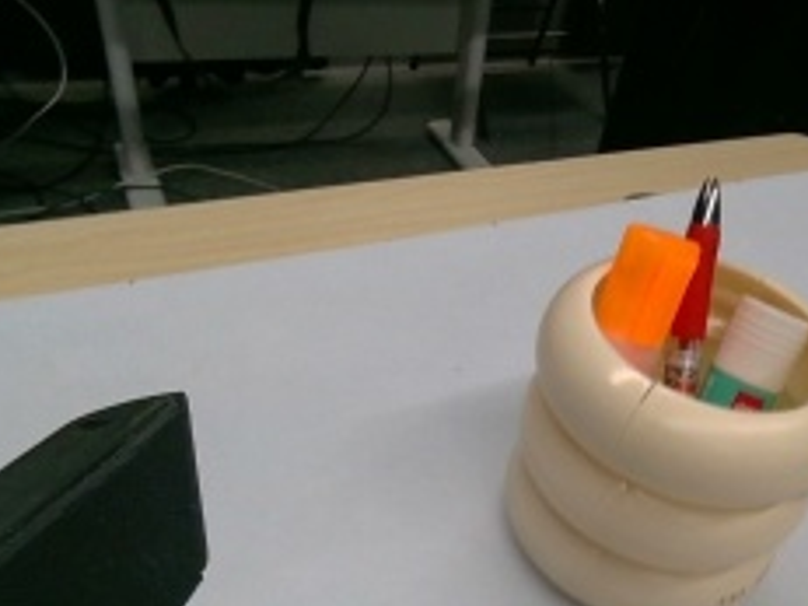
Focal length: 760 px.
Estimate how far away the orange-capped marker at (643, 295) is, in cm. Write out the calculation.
True span ≈ 2.5 cm
Edge pixels: (606, 281), (678, 310)
Apparent span = √((678 − 606)² + (310 − 281)²) = 78 px
Distance = focal length × true span ÷ apparent span = 760 × 2.5 ÷ 78 = 24.4 cm
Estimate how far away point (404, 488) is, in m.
0.295
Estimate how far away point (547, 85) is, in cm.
232.6
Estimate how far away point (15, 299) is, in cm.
33.5
